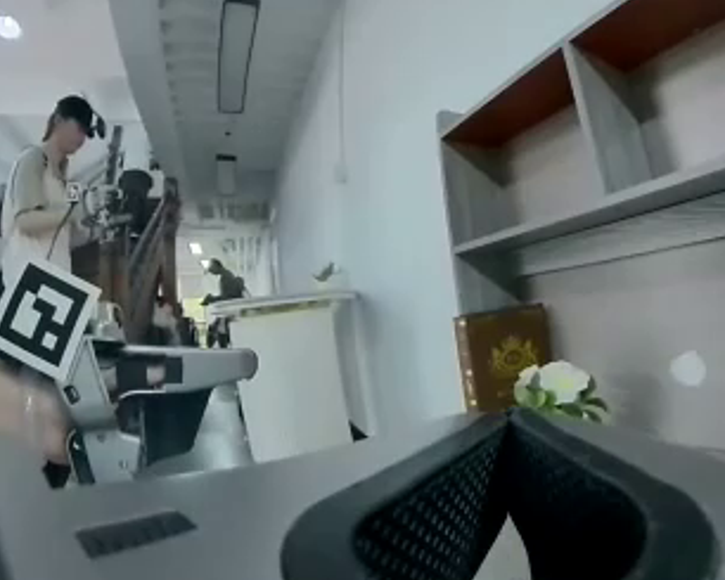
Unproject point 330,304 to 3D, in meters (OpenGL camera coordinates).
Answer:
(-0.104, -0.046, -1.227)

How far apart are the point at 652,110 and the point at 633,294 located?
264 millimetres

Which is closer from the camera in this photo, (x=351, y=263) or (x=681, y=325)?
(x=681, y=325)

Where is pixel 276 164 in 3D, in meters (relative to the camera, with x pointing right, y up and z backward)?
(-1.154, 1.539, -4.604)

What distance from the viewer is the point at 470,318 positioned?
53.5 cm

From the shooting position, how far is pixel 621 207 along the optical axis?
302mm

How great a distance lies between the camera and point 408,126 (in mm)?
1045

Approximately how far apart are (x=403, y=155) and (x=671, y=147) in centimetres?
85.2

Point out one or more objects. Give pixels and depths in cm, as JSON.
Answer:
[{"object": "flowers", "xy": [555, 389], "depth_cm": 38.6}]

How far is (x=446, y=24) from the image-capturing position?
2.642 ft

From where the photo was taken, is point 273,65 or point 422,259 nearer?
point 422,259

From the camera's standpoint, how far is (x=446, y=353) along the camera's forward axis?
93.2 centimetres

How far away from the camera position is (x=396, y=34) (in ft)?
3.655

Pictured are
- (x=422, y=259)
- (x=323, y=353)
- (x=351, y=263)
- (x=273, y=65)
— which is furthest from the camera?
(x=273, y=65)

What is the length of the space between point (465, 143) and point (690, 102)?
400 mm

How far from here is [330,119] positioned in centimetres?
197.3

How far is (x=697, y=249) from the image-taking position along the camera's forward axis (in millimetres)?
294

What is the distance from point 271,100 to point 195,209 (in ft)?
7.822
